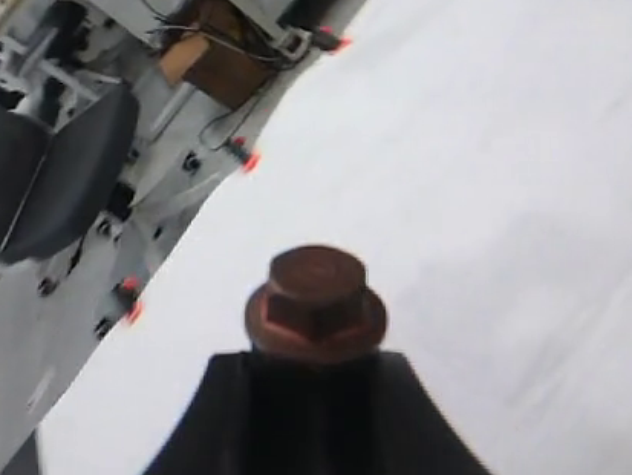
**Checking: how far is the spot at x=19, y=275 from my camera right now?
A: 81.0 feet
B: 10.2 feet
C: 20.4 feet
D: 40.6 feet**
B

**Compared with the spot at x=86, y=373, is the spot at x=236, y=134 closer to the camera?
A: No
B: Yes**
A

**The spot at x=19, y=275 to the spot at x=170, y=396, how far?
A: 9.2 feet
B: 19.5 feet**
A

**Which object has the greater depth, the spot at x=267, y=48 or the spot at x=218, y=469?
A: the spot at x=267, y=48
B: the spot at x=218, y=469**
A

**What depth would a depth sensor at the camera report for the spot at x=262, y=95?
A: 4.7 feet
B: 12.7 feet
C: 7.7 feet
D: 2.8 feet**
C

**Length of the straight line joining the spot at x=262, y=95 and the spot at x=236, y=134?
A: 0.3 feet
B: 0.8 feet
C: 0.2 feet
D: 0.5 feet**
D

**If I'm looking through this camera, how far away is the spot at x=170, y=396?
A: 2.6 feet
B: 1.8 feet**
B

